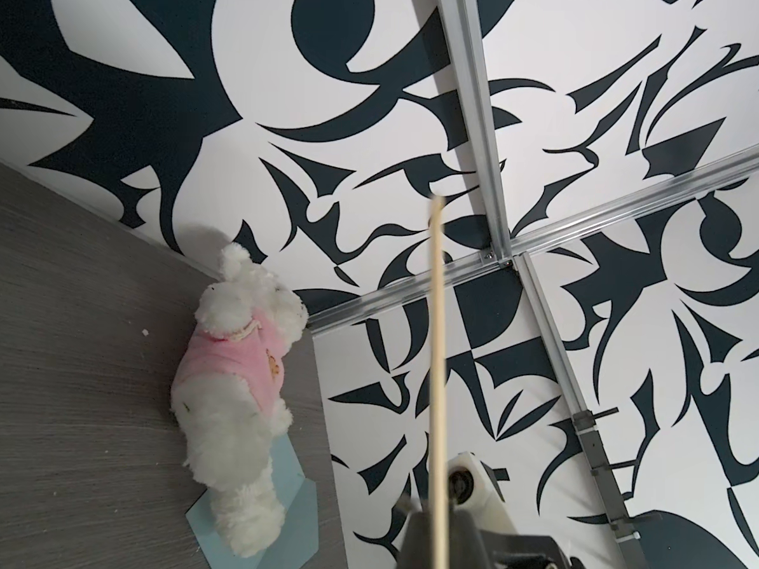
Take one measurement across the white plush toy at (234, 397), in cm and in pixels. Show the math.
True size ≈ 28.6 cm
Edges: (219, 532), (250, 258)
Size in pixels = √((250 − 219)² + (532 − 258)²) = 276 px
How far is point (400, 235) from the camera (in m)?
0.71
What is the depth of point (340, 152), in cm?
50.6
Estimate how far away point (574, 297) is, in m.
0.82
